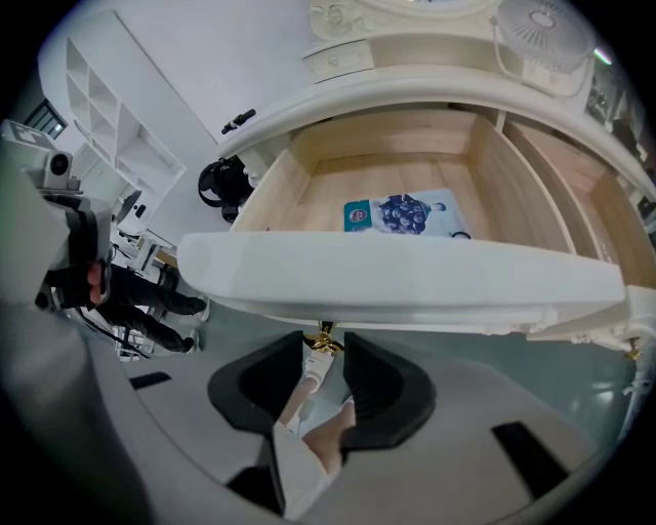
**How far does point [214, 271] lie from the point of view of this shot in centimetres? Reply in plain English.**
The depth of point [214, 271] is 10.0 centimeters.

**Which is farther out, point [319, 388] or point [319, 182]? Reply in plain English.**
Of point [319, 388] and point [319, 182], the more remote from the camera is point [319, 388].

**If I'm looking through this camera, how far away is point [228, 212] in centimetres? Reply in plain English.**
Point [228, 212] appears at a camera distance of 56.7 centimeters.

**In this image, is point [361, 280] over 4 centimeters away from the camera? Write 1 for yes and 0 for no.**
1

